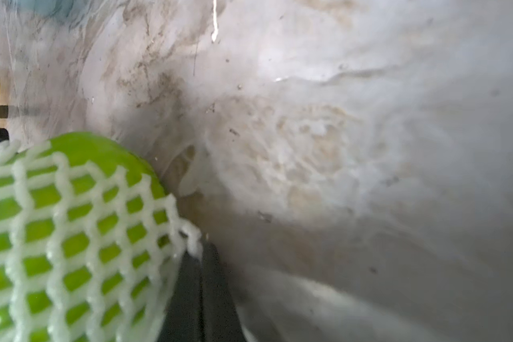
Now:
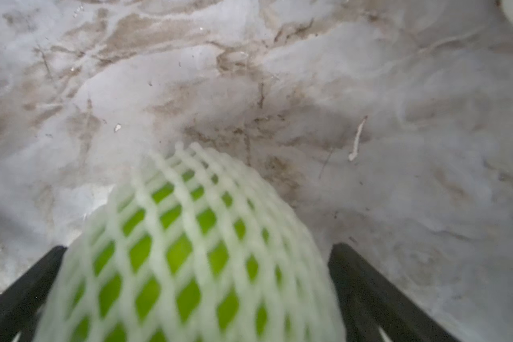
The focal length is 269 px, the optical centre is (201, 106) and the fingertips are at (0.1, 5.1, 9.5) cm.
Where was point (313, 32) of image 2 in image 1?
out of view
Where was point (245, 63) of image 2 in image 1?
[135, 6]
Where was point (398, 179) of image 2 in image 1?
[262, 33]
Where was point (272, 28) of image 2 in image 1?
out of view
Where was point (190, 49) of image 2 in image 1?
[111, 19]
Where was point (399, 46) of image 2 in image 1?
out of view
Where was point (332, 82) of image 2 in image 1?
out of view
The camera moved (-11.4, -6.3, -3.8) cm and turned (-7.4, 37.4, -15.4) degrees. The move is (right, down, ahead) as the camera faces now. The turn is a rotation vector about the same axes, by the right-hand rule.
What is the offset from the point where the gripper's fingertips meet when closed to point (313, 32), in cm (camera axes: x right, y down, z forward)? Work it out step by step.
In image 1: out of view, so can't triangulate
Depth ≈ 12.2 cm
Right of the camera ≈ 5.1 cm
Down from the camera ≈ -3.1 cm
Offset = (right, down, depth) − fingertips = (5.1, -3.1, 12.2) − (0.1, 5.1, 9.5) = (5.0, -8.2, 2.7) cm
Is that point where the fingertips would close? no
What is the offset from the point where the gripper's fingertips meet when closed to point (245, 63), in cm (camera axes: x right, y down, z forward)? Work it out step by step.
In image 1: (135, 6)
Lens distortion: small
Corrected for the turn = (135, 6) rotated by (7.4, -37.4, 15.4) degrees = (-84, -156)
Shift in x = -84 − 245 = -329 px
Pixels from centre = -84 − 201 = -285 px
Depth = (focal length × move right − pixels from centre × move ahead) ÷ shift = (269 × (-11.4) − (-285) × (-3.8)) ÷ (-329) = (-3066.6 − 1083) ÷ (-329) = -4149.6 ÷ (-329) = 12.6 cm
Right of the camera = (x − centre x) × depth ÷ focal length = (245 − 201) × 12.6 ÷ 269 = 2.1 cm
Down from the camera = (y − centre y) × depth ÷ focal length = (63 − 106) × 12.6 ÷ 269 = -2.0 cm
Offset = (right, down, depth) − fingertips = (2.1, -2.0, 12.6) − (0.1, 5.1, 9.5) = (2.0, -7.1, 3.1) cm
Is that point where the fingertips would close? no
